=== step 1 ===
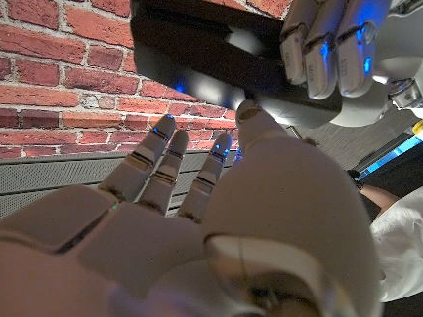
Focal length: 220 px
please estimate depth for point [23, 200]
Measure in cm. Looks like 119.8 cm.
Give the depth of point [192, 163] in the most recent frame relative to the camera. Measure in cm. I'd say 205.5 cm.
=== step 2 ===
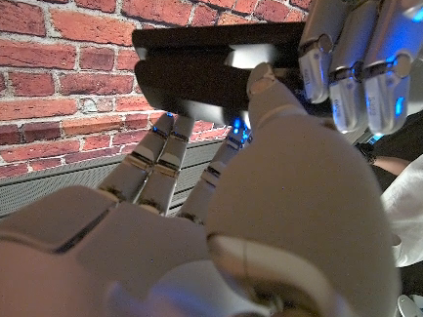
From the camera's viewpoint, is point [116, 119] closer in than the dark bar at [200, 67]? No.
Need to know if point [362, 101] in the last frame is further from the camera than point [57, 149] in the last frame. No.
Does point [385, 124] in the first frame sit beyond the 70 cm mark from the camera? Yes.
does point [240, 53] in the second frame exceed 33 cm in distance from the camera No.
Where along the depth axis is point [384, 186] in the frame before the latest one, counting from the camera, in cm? 167.7 cm from the camera.
